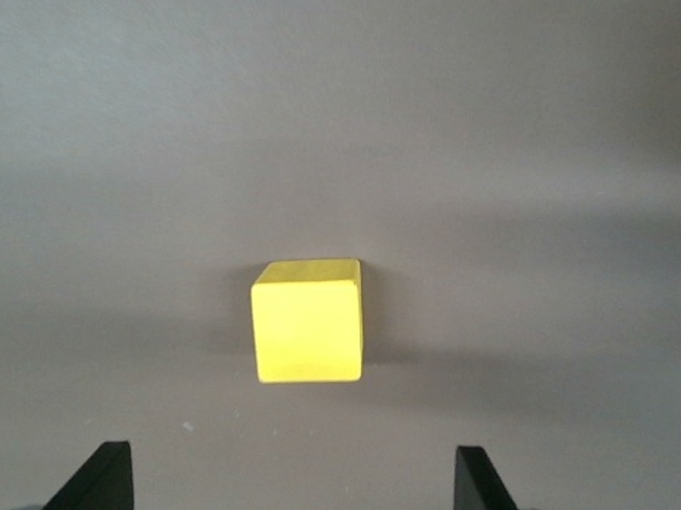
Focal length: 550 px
So how far away from us is the block at x=307, y=320 in this picture in millimeters? Roughly is fine. Just the number. Answer: 256
what depth is pixel x=542, y=374 at
In millimeters, please. Roughly is fine. Just the number. Answer: 307
100 mm — is pixel x=626, y=141 closer than that to the camera? Answer: No.
Give me the depth of pixel x=667, y=460. In millimeters, please. Roughly is fine. Just the number. Answer: 314
I need the actual distance from pixel x=667, y=460 to the block at x=307, y=320, not the on-screen one. In millimeters, please. Roughly is fine. Just the number. Answer: 229
What's the camera's distance to pixel x=393, y=424 in millimeters? Roughly is fine. Just the number. Answer: 318
